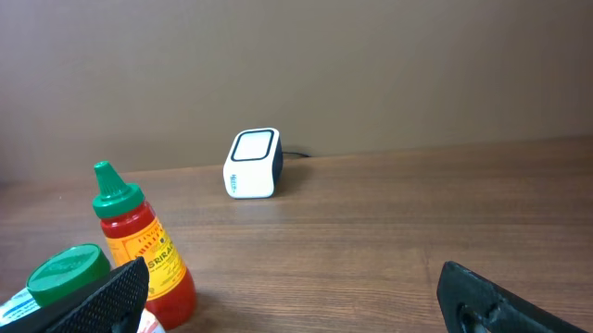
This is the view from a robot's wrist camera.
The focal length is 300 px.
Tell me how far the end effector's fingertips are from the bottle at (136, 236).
22.0 centimetres
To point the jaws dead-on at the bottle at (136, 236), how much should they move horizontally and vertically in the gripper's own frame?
13.9 centimetres to the left, then 9.5 centimetres down
